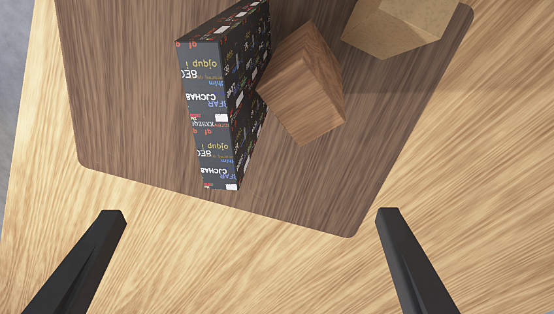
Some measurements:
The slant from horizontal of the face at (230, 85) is 90°.
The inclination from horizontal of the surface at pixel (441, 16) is 26°.
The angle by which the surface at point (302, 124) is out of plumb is 90°.
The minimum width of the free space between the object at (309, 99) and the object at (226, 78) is 9 millimeters.
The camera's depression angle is 56°.
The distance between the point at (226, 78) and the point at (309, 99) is 66 millimeters.
